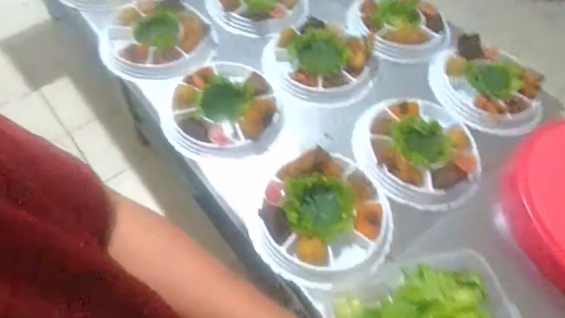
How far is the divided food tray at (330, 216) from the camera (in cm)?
60.1
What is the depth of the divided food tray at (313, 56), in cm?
79.4
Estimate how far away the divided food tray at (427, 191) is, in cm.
69.4
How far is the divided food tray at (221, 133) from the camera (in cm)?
72.2
